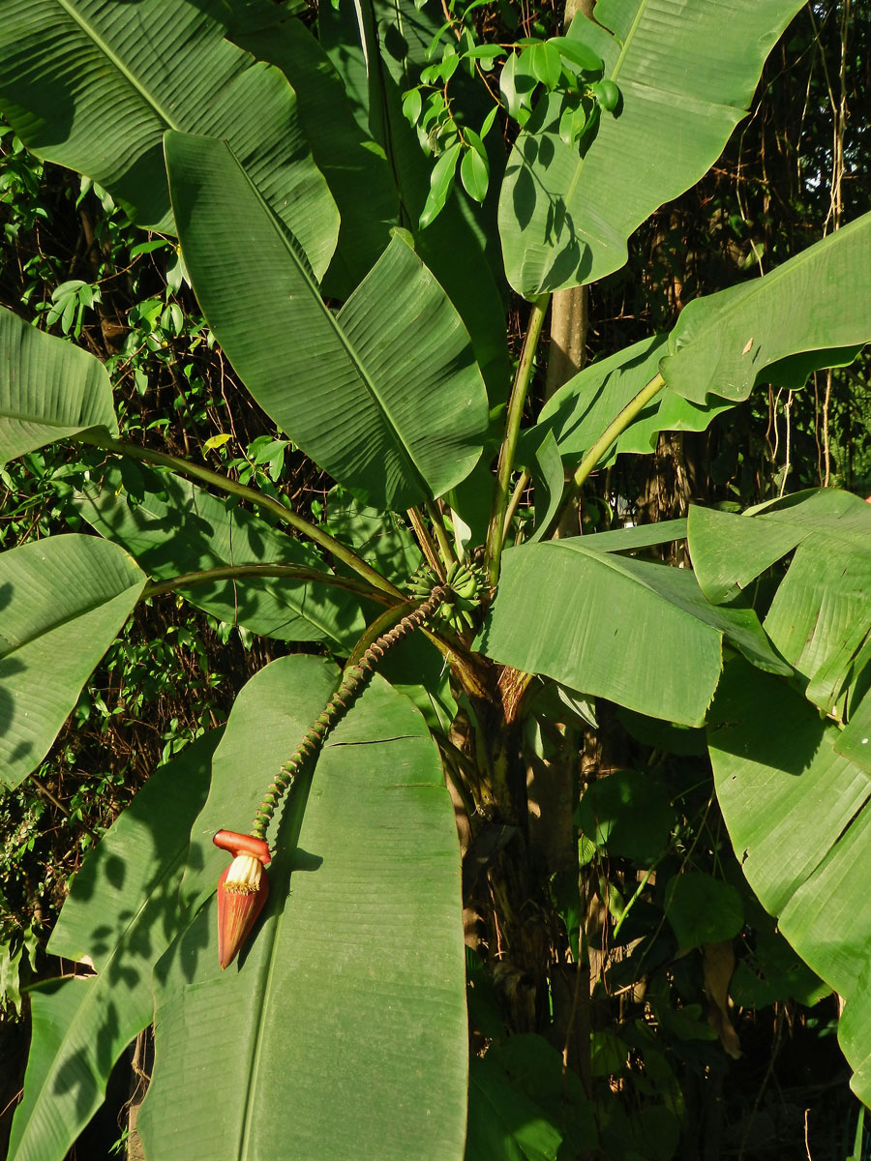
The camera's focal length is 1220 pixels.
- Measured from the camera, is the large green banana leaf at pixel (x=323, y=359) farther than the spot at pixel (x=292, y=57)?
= Nope.
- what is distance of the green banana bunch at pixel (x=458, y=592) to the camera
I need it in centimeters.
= 222
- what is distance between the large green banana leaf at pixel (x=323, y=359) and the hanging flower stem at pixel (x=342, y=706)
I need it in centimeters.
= 58
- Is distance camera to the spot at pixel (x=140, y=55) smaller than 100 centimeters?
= Nope.
